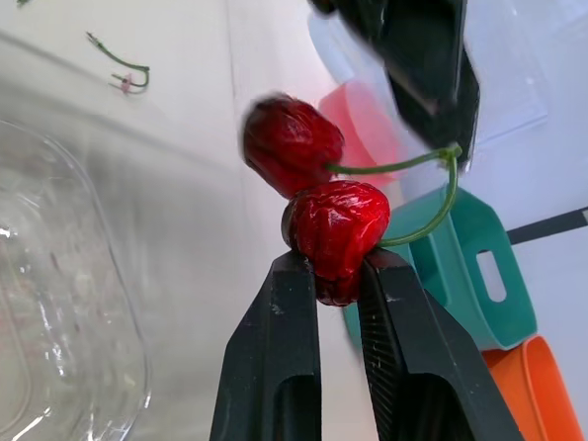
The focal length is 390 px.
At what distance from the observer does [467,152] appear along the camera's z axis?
10.4 centimetres

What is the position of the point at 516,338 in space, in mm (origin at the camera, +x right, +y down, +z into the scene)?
(239, 127, 408)

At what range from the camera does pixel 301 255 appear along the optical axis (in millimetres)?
89

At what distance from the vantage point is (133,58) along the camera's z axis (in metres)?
0.32

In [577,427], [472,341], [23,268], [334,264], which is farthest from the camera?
[577,427]

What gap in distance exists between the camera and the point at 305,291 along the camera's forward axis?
7.4 centimetres

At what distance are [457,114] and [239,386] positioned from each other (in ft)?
0.27

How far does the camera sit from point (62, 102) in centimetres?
26.1

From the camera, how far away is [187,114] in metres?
0.35

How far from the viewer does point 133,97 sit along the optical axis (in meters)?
0.31

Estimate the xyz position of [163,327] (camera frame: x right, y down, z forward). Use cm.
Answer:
(-8.7, 7.1, 25.7)

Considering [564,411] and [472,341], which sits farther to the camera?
[564,411]

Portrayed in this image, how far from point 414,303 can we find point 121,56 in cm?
32.6

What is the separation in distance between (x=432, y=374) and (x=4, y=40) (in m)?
0.31

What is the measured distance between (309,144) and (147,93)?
0.27 meters

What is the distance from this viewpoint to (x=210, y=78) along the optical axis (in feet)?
1.29

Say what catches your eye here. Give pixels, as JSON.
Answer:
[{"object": "green stem", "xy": [416, 164]}]

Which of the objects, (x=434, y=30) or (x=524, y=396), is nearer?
(x=434, y=30)
